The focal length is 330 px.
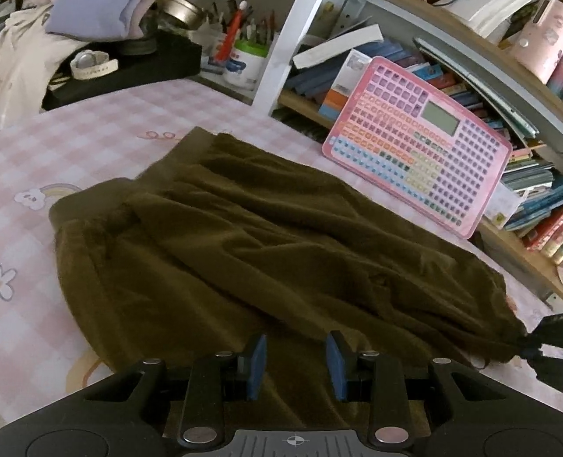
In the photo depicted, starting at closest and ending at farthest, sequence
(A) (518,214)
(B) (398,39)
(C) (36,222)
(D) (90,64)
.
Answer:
(C) (36,222), (D) (90,64), (A) (518,214), (B) (398,39)

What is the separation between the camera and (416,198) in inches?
20.76

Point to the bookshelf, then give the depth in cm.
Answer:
(559,230), 55.7 cm

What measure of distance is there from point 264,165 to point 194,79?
0.406 metres

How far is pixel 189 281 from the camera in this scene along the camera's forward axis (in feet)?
0.772

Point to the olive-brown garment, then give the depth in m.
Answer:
(261, 230), 0.303 m

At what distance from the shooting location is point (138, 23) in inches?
17.37

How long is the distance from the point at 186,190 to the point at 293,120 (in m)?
0.390

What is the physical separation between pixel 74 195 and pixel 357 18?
2.464ft

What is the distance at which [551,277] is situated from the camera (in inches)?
20.68

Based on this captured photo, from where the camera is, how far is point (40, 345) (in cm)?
16.3

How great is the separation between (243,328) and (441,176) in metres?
0.454

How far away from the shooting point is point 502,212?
53.8cm

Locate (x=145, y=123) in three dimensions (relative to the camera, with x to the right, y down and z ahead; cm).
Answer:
(-19.3, -15.3, 42.2)

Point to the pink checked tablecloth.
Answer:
[12, 204]

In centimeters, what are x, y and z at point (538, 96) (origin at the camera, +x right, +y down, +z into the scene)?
(46.4, -26.1, 42.8)

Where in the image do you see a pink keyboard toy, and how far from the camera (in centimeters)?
(419,143), 51.6 centimeters

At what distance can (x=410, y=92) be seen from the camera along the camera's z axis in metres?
0.506

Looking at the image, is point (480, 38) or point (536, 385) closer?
point (536, 385)

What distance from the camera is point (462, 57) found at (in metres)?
0.527

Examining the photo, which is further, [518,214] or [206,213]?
[518,214]
